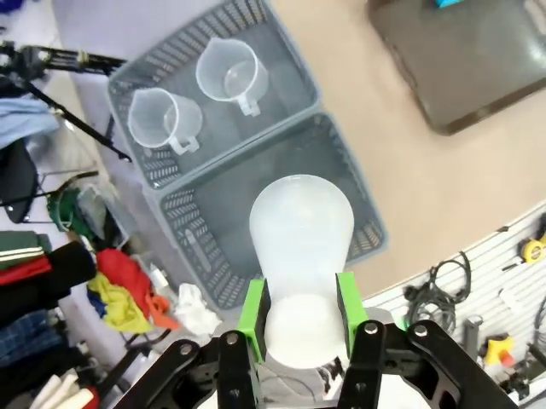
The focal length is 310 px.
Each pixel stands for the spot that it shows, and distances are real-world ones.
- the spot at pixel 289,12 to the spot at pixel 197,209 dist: 41.4 cm
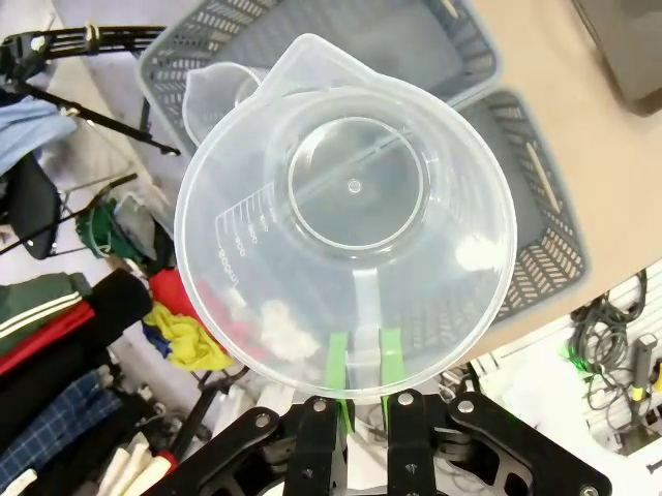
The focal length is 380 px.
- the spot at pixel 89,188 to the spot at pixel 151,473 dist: 131.8 cm
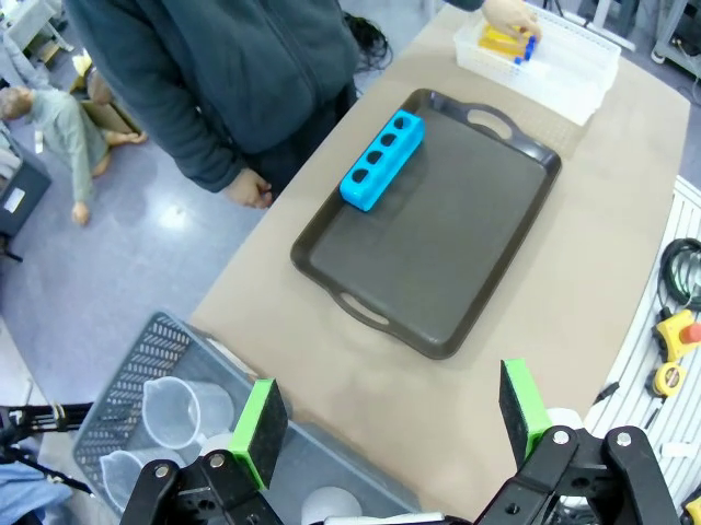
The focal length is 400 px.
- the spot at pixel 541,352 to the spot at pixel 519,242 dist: 16.3 cm
